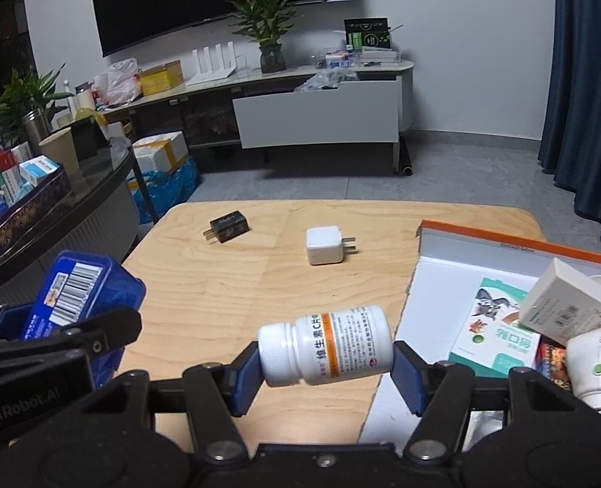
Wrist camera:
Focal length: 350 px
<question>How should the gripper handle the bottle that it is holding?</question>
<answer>It should hold the bottle with a firm but gentle grip, so that the bottle neither slips nor is crushed.</answer>
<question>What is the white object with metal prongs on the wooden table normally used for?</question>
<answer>It is a plug-in power adapter, normally used to charge or power electronic devices from a wall outlet.</answer>
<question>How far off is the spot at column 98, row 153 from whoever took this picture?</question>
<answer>The camera is 77.5 cm from the spot at column 98, row 153.</answer>
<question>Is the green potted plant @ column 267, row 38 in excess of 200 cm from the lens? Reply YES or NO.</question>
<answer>NO</answer>
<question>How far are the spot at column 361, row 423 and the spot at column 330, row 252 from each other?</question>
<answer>Around 19.7 cm.</answer>
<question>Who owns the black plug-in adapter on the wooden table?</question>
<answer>The photo does not show who owns the black adapter, so this cannot be determined.</answer>
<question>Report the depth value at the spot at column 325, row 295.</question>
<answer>35.8 cm, roughly.</answer>
